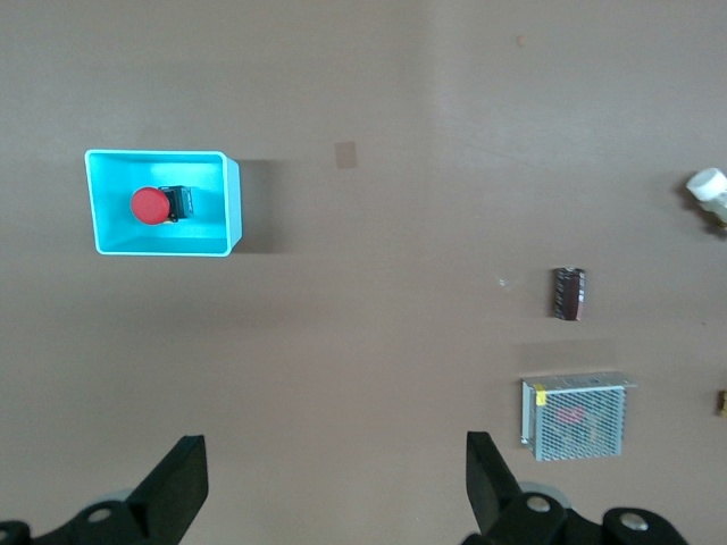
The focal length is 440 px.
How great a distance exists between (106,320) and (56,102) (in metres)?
0.261

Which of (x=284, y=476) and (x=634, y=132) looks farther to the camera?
(x=284, y=476)

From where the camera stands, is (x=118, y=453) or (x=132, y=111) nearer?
(x=132, y=111)

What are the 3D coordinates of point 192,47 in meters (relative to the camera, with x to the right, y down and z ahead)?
(-0.193, -0.255, 0.484)

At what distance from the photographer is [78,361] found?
56.7 centimetres

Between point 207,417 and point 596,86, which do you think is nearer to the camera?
point 596,86

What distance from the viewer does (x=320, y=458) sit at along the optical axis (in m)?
0.600

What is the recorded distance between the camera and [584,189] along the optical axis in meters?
0.521

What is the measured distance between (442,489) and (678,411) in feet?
1.103

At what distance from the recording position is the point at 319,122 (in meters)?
0.503

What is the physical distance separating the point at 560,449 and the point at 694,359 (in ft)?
0.699

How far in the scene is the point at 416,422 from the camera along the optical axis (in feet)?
1.932

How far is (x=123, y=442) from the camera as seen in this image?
23.36 inches

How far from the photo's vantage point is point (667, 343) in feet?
1.854

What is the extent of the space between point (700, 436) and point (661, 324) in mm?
179

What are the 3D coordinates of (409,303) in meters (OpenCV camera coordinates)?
(0.053, 0.033, 0.552)

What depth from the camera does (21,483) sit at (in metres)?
0.606

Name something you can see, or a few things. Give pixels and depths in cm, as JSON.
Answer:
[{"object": "cyan box", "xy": [232, 203], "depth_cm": 47.1}, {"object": "red button", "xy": [150, 206], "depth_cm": 44.7}]
